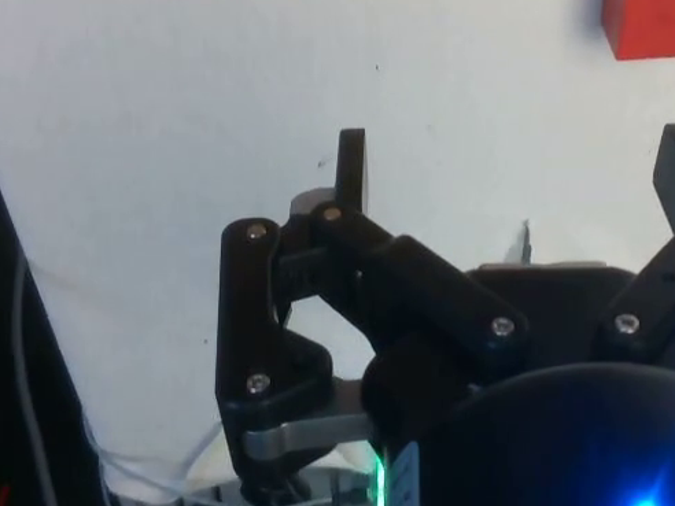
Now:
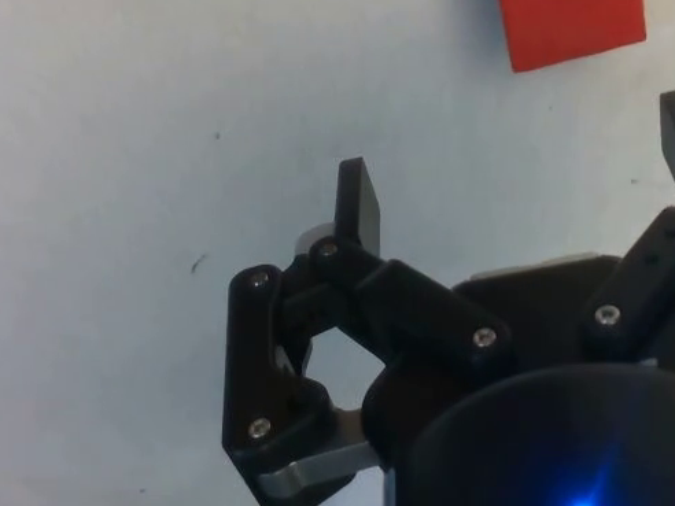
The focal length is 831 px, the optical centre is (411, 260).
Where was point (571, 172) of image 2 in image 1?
[609, 137]
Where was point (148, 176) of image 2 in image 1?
[312, 85]
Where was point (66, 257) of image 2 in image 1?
[223, 136]
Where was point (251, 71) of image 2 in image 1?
[417, 24]
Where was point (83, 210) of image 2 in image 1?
[252, 102]
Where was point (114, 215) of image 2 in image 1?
[274, 110]
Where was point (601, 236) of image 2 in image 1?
[615, 187]
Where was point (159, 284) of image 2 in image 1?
[286, 170]
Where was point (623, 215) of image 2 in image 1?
[634, 175]
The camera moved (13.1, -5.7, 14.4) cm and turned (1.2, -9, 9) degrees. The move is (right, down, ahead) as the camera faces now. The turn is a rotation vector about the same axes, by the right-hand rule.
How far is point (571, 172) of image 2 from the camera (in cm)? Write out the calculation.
In image 1: (609, 137)
Lens distortion: small
Without the rotation = (609, 137) rotated by (-1.2, 9, -9) degrees = (730, 108)
Shift in x = 730 - 571 = 159 px
Pixels from centre = 730 - 411 = 319 px
Depth = (focal length · move right - pixels from centre · move ahead) / shift = (831 · 13.1 - 319 · 14.4) / 159 = (10886.1 - 4593.6) / 159 = 6292.5 / 159 = 39.6 cm
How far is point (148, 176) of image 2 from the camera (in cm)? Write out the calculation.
In image 1: (312, 85)
Lens distortion: small
Without the rotation = (312, 85) rotated by (-1.2, 9, -9) degrees = (418, 112)
Shift in x = 418 - 148 = 270 px
Pixels from centre = 418 - 411 = 7 px
Depth = (focal length · move right - pixels from centre · move ahead) / shift = (831 · 13.1 - 7 · 14.4) / 270 = (10886.1 - 100.8) / 270 = 10785.3 / 270 = 39.9 cm
